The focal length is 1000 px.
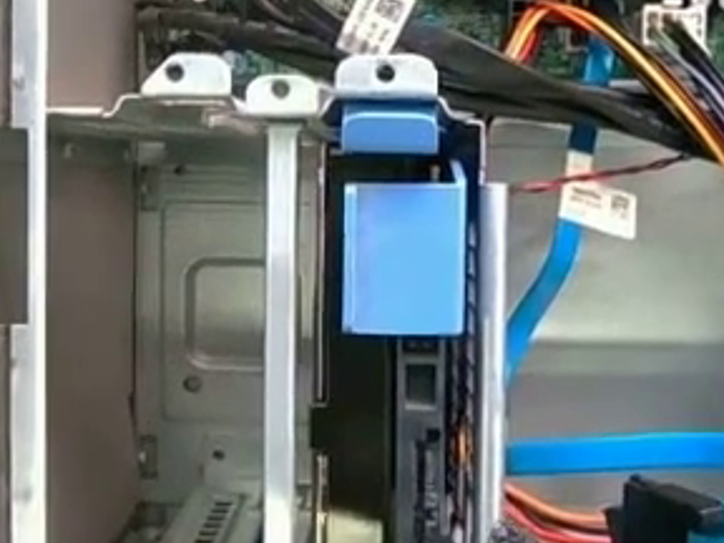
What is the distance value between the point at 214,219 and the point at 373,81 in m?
0.168

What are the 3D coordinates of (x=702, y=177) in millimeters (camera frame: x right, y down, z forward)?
(113, -31, 324)

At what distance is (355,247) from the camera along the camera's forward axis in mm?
171

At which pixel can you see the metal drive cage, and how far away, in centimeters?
[282,368], 17.6 centimeters

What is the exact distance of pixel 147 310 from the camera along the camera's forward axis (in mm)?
328

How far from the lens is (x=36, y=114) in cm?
16.1

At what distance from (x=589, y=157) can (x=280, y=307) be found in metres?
0.126

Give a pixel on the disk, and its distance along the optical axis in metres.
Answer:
(403, 262), 0.171 metres

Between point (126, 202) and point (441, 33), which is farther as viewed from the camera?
point (126, 202)

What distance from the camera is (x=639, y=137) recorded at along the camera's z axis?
260 mm

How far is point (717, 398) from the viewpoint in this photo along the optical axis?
0.332 m

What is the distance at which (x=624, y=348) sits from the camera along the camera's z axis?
1.086 feet

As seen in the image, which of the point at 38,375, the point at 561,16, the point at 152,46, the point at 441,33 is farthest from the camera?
the point at 152,46

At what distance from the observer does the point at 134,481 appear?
309 millimetres

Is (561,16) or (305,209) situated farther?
(561,16)

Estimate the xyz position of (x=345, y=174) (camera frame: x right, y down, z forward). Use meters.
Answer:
(-0.003, -0.017, 0.173)

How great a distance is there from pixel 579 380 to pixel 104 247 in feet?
0.520

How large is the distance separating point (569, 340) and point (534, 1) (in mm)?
115

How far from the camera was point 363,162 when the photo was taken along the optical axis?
6.80 inches
